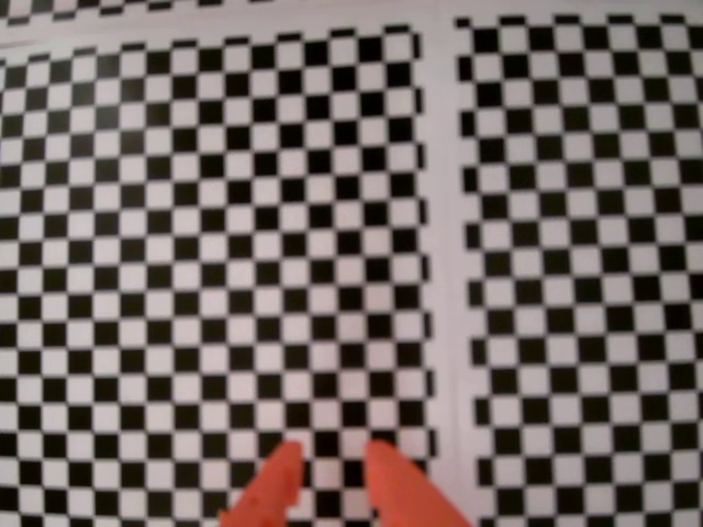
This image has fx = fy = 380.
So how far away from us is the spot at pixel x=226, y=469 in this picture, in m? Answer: 0.092
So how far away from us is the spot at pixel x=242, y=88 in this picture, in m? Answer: 0.094
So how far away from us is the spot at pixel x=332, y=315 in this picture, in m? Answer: 0.093
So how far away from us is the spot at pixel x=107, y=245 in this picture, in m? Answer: 0.094
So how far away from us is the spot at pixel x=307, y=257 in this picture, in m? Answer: 0.093
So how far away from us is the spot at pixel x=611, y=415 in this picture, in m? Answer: 0.090
